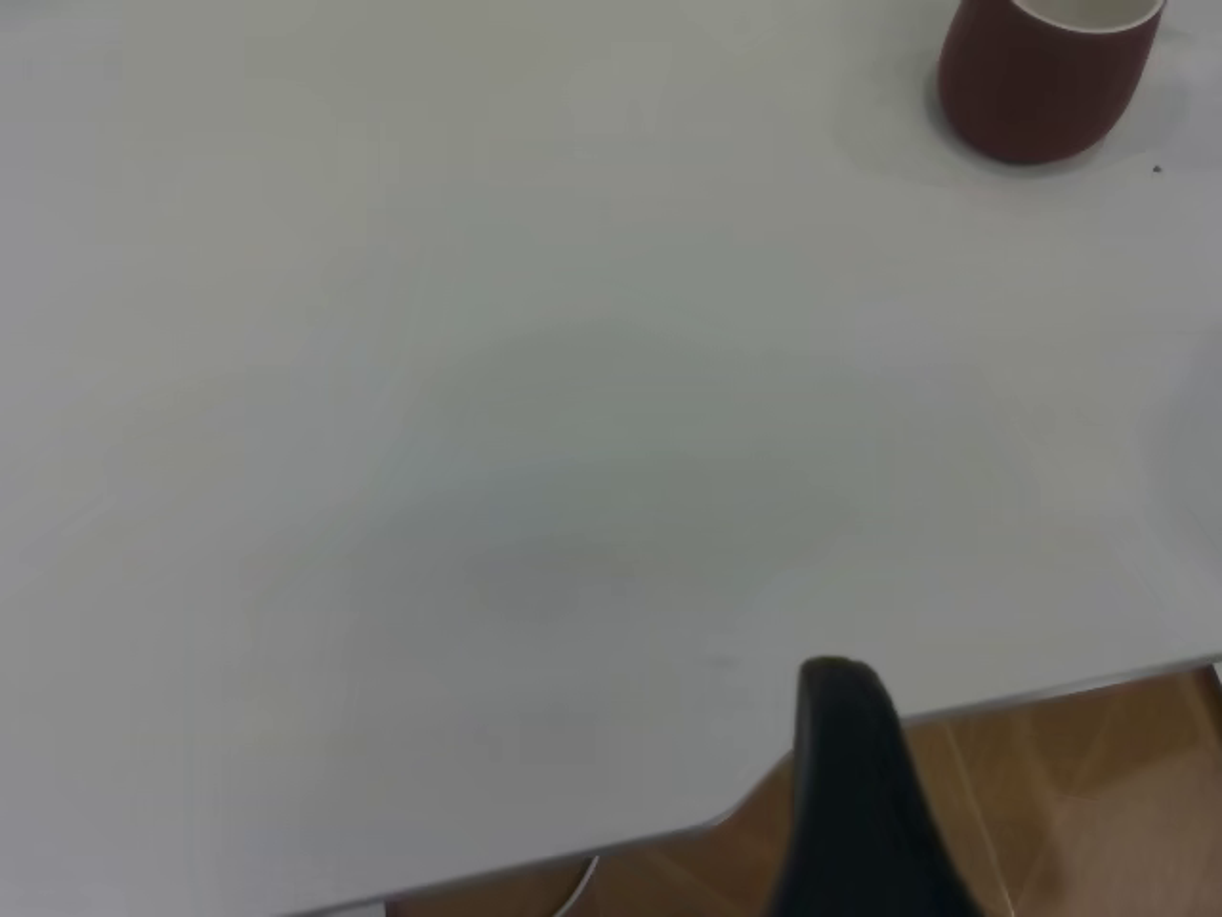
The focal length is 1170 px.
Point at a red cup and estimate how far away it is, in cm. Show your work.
Location: (1037, 75)
Edges: (938, 82), (1138, 82)
Size in the image = 1138 - 938 = 200 px
Physical size: about 9.5 cm
Depth = focal length * physical size / size in the image = 1170 * 9.5 / 200 = 55.6 cm
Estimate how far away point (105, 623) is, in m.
0.49
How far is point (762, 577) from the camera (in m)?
0.50
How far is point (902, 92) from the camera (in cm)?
61.9
